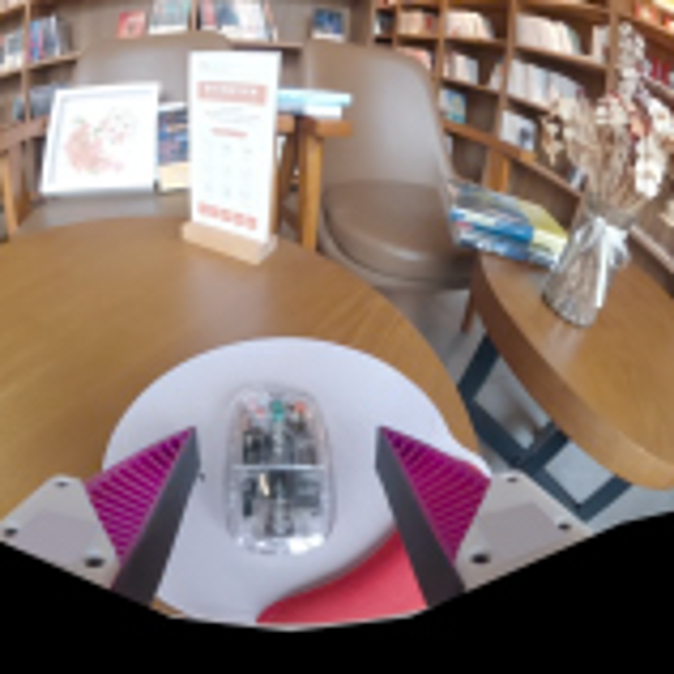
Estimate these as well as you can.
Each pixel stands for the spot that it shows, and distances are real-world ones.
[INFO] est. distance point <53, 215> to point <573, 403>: 37.2 inches
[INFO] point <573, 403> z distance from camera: 12.6 inches
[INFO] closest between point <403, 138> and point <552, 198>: point <403, 138>
